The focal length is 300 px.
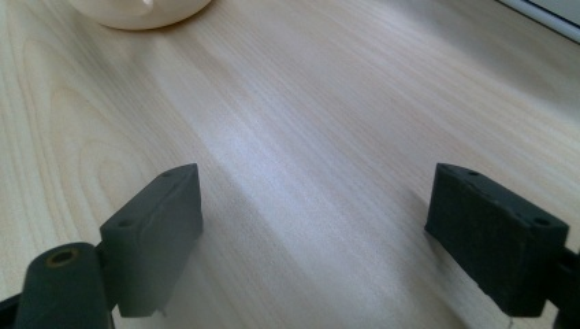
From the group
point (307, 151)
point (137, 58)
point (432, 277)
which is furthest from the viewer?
point (137, 58)

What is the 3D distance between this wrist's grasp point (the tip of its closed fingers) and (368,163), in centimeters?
2.3

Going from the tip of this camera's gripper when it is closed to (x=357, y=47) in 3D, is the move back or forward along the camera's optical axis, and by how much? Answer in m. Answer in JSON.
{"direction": "forward", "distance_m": 0.033}

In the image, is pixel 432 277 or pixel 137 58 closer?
pixel 432 277

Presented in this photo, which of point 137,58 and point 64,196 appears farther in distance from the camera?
point 137,58

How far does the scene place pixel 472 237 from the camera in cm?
7.2

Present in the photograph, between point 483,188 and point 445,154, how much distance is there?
0.157ft

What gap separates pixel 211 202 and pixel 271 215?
2.2 centimetres

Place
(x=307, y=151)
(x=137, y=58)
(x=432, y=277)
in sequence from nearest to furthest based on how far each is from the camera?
(x=432, y=277), (x=307, y=151), (x=137, y=58)

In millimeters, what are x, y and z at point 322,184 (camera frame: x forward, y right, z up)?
(110, 12, -8)

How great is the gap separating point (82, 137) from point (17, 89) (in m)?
0.05

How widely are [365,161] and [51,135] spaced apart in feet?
0.42

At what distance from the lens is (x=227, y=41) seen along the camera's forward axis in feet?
0.48

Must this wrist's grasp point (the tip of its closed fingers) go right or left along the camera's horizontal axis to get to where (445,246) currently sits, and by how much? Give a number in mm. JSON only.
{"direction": "right", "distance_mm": 35}

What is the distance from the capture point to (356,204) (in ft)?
0.35

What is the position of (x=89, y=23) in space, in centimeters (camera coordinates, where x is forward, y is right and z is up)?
(15.6, -10.5, 7.4)

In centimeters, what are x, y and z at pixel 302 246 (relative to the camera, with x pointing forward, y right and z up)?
(10.0, 0.5, -2.7)

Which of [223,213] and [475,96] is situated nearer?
[223,213]

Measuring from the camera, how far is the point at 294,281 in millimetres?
94

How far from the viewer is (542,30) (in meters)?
0.15

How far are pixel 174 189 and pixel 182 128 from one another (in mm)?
56

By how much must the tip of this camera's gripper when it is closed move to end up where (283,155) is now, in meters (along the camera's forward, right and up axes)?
(0.004, -0.011, 0.010)

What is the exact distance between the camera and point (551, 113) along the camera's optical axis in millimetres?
125

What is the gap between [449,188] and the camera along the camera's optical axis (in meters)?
0.08

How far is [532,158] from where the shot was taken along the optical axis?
0.12 m

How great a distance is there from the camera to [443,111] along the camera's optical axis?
4.96 inches

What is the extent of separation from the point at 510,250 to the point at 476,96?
9.1 centimetres
